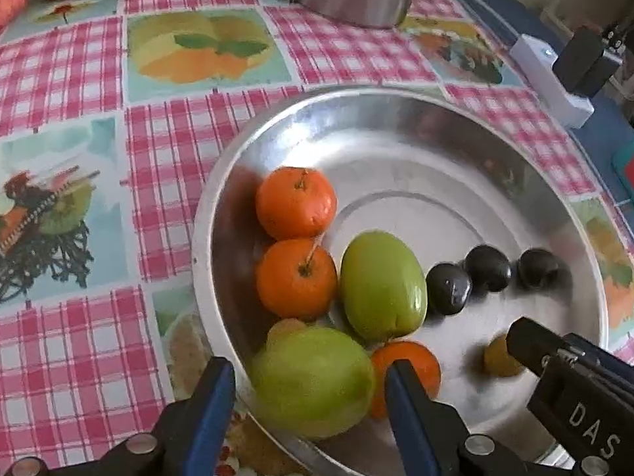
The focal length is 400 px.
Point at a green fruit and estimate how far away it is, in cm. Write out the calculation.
Position in the image: (380, 280)
Endpoints: (368, 231), (395, 337)
Span in pixels = sqrt((395 - 368)**2 + (337 - 231)**2) = 109 px
Real span ~ 4.9 cm
Depth = focal length * real span / span in pixels = 400 * 4.9 / 109 = 18.0 cm
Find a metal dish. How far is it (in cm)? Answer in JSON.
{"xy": [413, 167], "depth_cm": 25.1}
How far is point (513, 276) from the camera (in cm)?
23.1
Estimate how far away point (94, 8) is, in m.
0.278
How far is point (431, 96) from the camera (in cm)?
24.2
